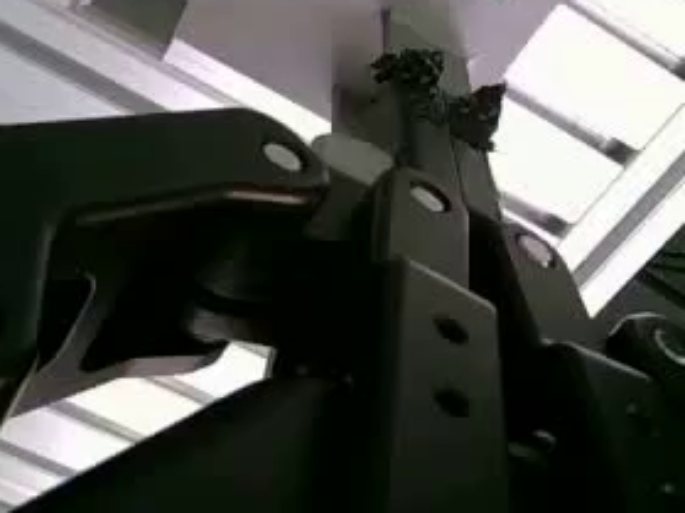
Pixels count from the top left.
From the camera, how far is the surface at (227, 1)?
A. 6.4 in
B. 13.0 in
B
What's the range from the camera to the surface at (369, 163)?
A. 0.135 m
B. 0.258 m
A
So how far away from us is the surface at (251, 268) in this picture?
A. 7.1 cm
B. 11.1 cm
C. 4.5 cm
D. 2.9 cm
B
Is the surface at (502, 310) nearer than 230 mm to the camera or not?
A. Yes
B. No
A
